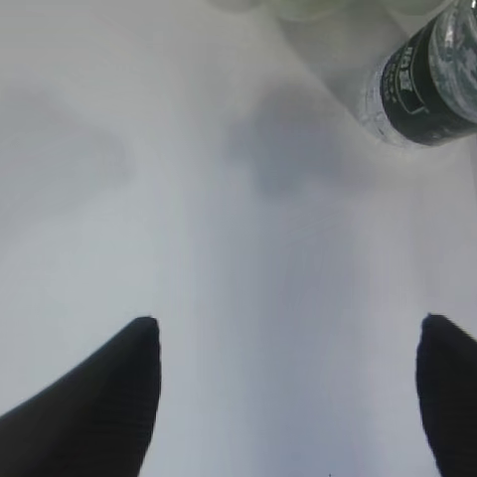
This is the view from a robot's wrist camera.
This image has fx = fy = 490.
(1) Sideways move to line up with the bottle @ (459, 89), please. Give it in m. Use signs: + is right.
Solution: 0.069
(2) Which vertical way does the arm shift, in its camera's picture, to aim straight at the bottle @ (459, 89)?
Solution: up
